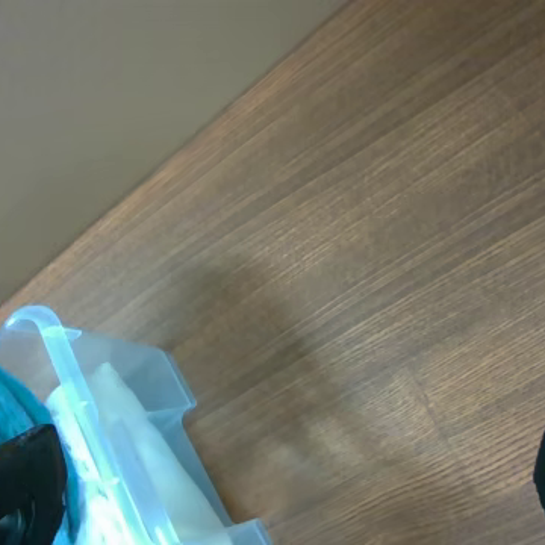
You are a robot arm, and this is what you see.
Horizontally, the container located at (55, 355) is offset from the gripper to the left.
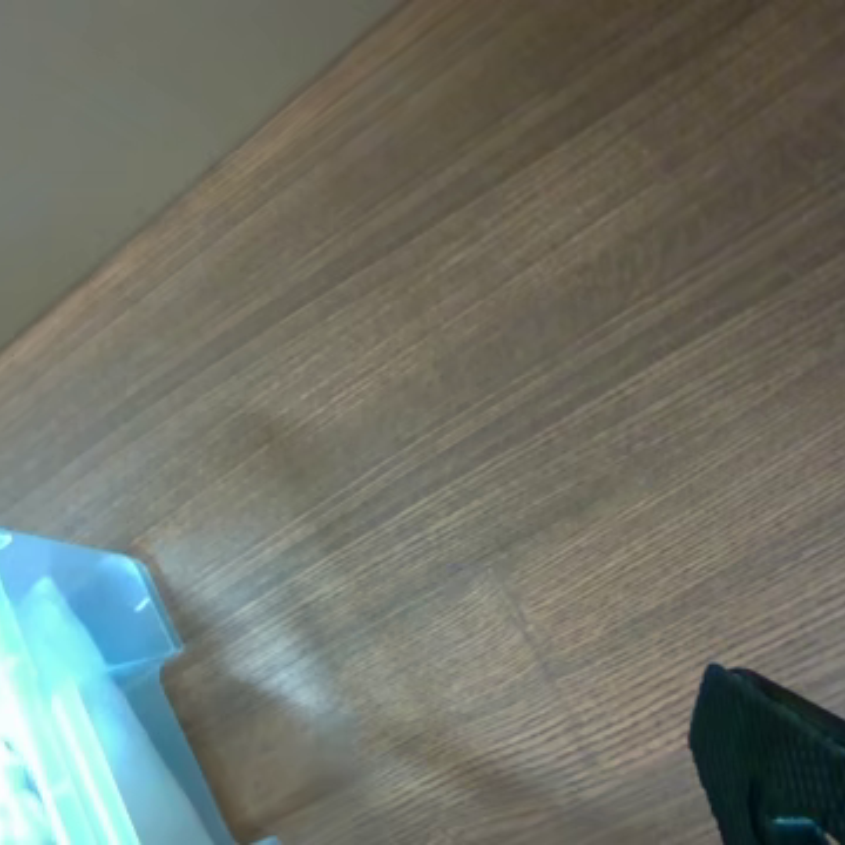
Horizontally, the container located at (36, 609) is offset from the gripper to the left.
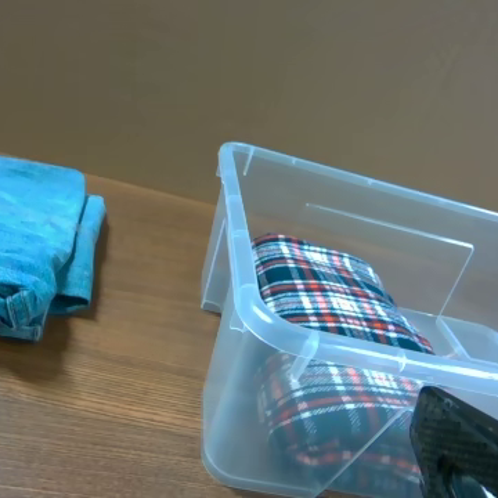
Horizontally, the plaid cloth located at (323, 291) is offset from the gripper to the right.
